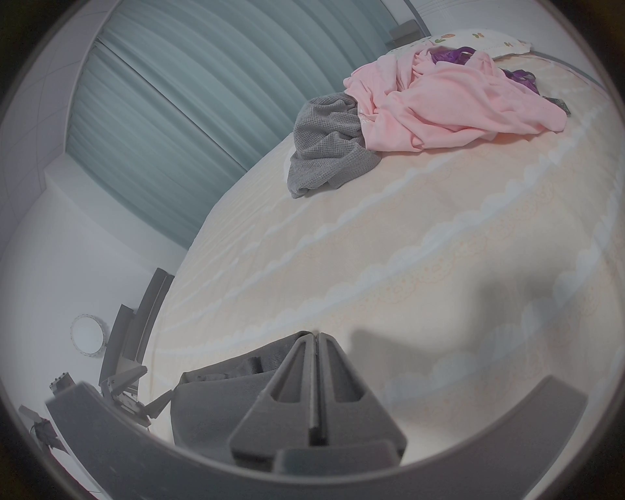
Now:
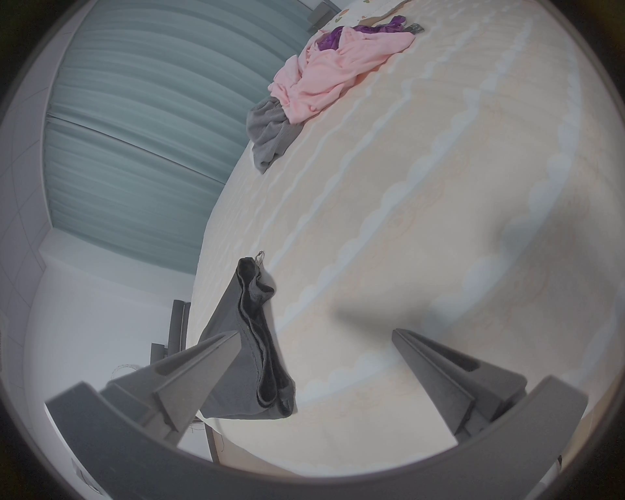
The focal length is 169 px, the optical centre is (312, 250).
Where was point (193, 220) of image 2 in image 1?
[203, 198]
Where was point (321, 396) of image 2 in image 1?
out of view
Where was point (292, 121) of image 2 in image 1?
[370, 145]
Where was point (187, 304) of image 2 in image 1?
[170, 276]
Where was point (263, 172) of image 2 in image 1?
[296, 197]
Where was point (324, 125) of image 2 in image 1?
[439, 187]
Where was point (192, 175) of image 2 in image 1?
[217, 152]
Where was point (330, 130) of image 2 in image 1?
[458, 210]
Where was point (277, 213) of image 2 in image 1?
[308, 318]
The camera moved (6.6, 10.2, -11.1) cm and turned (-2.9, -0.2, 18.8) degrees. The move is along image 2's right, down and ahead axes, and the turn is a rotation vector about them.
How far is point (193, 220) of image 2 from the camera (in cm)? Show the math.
In image 1: (203, 198)
Lens distortion: too large to triangulate
Depth by eye ~ 165.2 cm
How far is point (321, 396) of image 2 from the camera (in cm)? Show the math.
In image 1: out of view, so can't triangulate
Depth by eye ~ 10.7 cm
